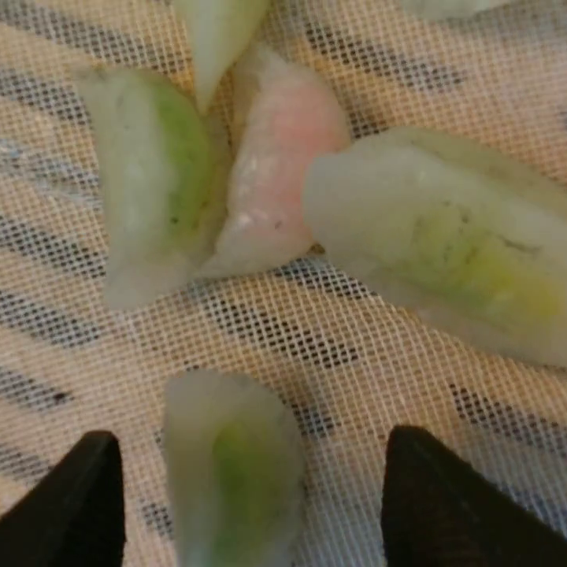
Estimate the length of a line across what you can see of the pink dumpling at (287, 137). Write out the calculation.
Physical span ≈ 3.6 cm
Opposite edges: (266, 269), (299, 65)
Apparent span = √((299 - 266)² + (269 - 65)²) = 207 px
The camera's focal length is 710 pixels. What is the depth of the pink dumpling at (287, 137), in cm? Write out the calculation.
Distance from the camera = focal length × physical span / apparent span = 710 × 3.6 / 207 = 12.3 cm
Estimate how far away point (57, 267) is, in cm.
13.9
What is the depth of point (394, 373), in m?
0.13
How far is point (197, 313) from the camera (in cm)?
13.6
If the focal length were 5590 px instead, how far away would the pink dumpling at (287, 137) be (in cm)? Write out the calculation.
Distance from the camera = focal length × physical span / apparent span = 5590 × 3.6 / 207 = 97.2 cm
